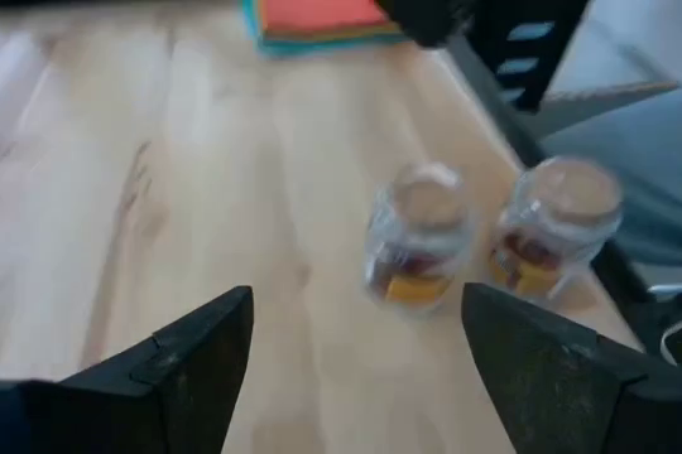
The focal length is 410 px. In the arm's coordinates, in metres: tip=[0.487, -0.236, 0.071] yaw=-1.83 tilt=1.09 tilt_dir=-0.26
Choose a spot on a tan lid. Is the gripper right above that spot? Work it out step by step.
Tan lid: at (572, 187)
Spot straight below the gripper: (342, 403)
Offset right in the picture ≈ 0.088 m
Offset up in the picture ≈ 0.055 m
Picture right, in the arm's axes = (cos(yaw), sin(yaw)) = (cos(-1.83), sin(-1.83)) = (-0.256, -0.967)
Picture up, in the arm's axes = (-sin(yaw), cos(yaw)) = (0.967, -0.256)
Move = offset right × picture right + offset up × picture up = 0.088 × (-0.256, -0.967) + 0.055 × (0.967, -0.256) = (0.031, -0.099) m
Target = tip + move = (0.487, -0.236) + (0.031, -0.099) = (0.518, -0.335) m
Distance to move = √(0.031² + (-0.099)²) = 0.104 m
Lined up (within 0.02 m)? 0.104 ≥ 0.02, so no
